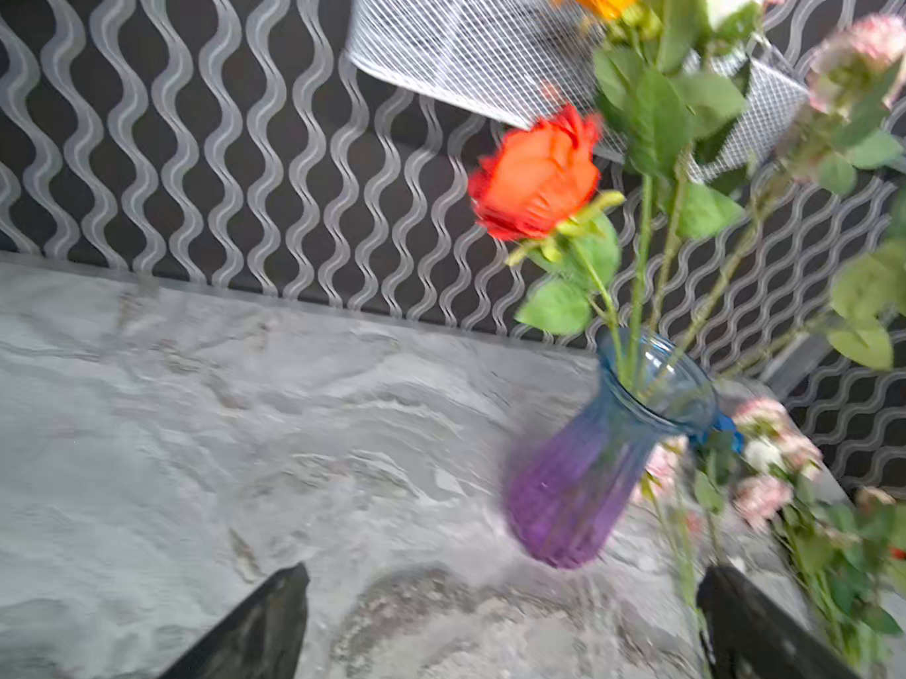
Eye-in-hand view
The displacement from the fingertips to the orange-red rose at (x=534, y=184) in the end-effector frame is 1 in to the right, 2 in up and 7 in forward.
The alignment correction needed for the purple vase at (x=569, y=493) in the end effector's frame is 2 in to the right and 8 in down.
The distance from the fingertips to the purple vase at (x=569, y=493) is 12 in.
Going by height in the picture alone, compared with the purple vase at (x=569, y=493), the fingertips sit lower.
